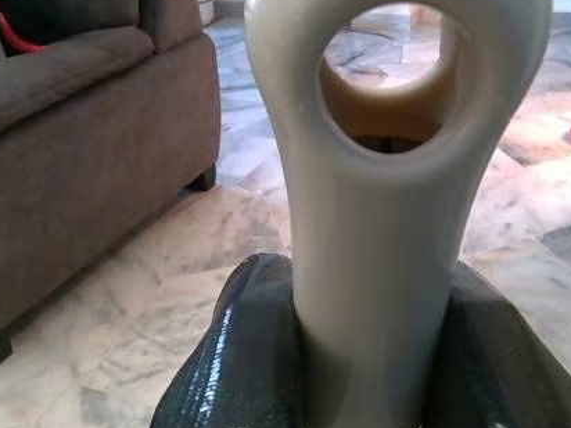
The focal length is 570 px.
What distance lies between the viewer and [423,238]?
0.065m

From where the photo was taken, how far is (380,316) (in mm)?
67

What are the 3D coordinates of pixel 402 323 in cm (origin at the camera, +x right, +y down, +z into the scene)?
(1.5, 1.4, 6.9)

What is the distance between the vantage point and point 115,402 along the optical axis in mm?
1095

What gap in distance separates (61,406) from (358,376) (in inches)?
46.42

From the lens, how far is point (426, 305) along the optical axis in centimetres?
7.0

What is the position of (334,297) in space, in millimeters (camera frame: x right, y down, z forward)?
(6, 10, 68)

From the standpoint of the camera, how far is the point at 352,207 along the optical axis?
6.3 cm

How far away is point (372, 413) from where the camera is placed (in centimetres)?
7.9

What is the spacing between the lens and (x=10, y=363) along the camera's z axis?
3.984 feet

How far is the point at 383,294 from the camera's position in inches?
2.59

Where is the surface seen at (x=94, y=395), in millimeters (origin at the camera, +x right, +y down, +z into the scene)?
(-381, 363, 1114)

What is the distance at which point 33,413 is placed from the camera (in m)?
1.092
